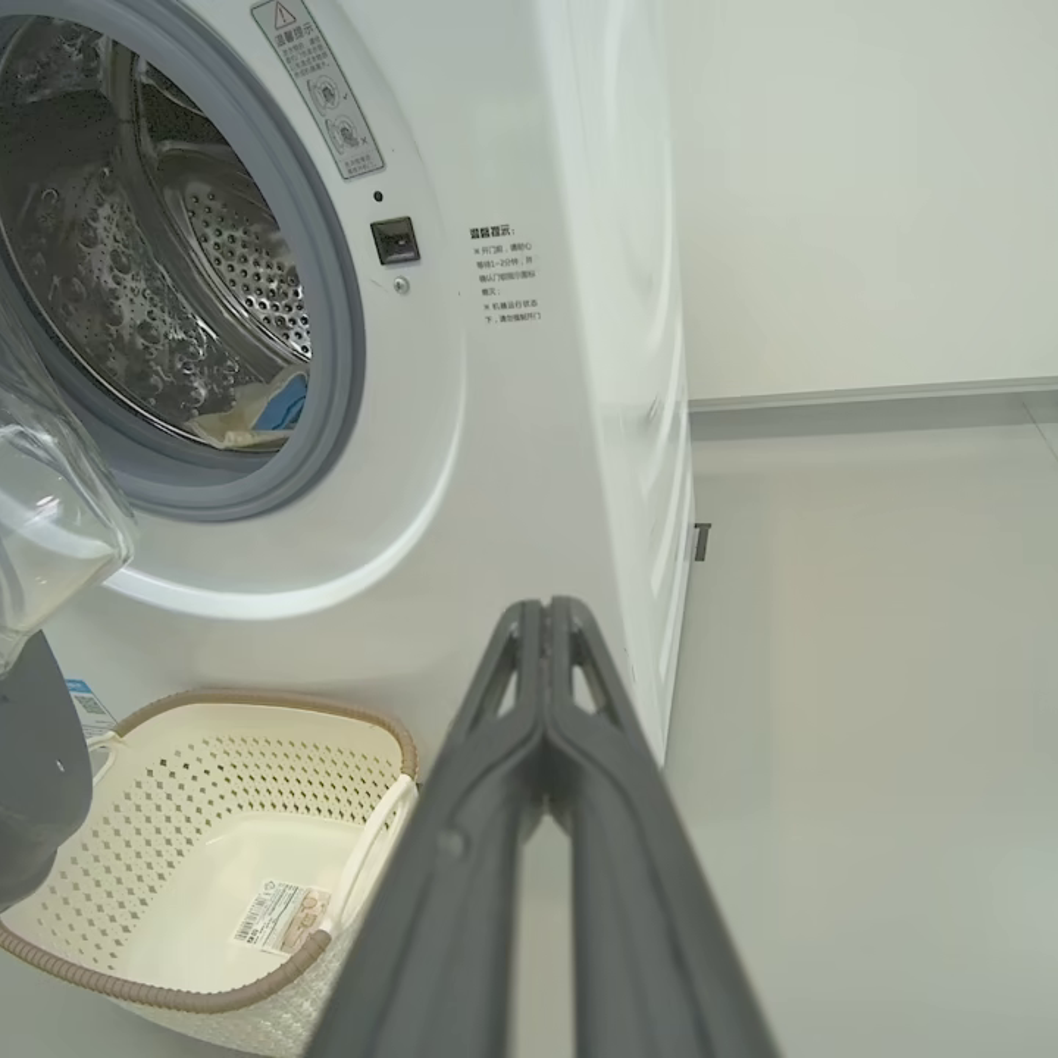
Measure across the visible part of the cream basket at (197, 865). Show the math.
Actual size: about 24.1 cm
Edges: (133, 1010), (274, 696)
Size in the image = sqrt((274 - 133)^2 + (1010 - 696)^2) = 344 px
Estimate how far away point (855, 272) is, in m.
0.902
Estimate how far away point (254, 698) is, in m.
0.598
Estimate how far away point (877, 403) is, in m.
1.111
